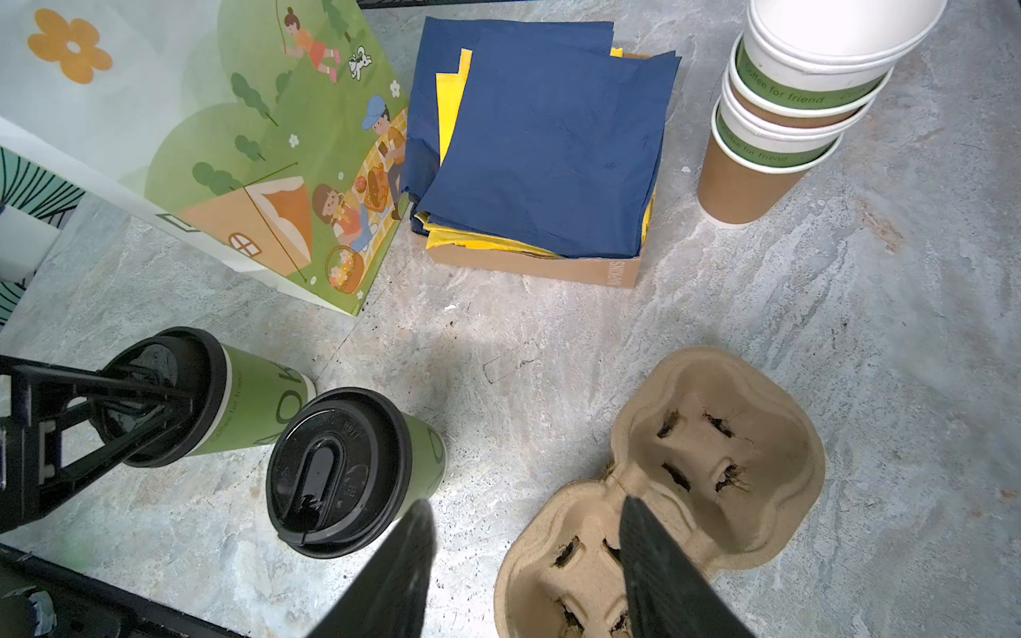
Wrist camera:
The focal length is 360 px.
Input: Determine whether the black lid at (338,472) is wider than 1 inch. Return a boolean.
Output: true
Input: How far would I have to move to get from the brown pulp cup carrier at (718,446) to the black lid at (338,472) in a straight line?
Output: roughly 9.6 inches
Input: Checking: how far is the black lid at (338,472) from my camera right now?
Output: The camera is 7.8 inches from the black lid at (338,472).
Input: How much distance separates the camera from the brown pulp cup carrier at (718,446)?
Output: It's roughly 9.9 inches from the lens.
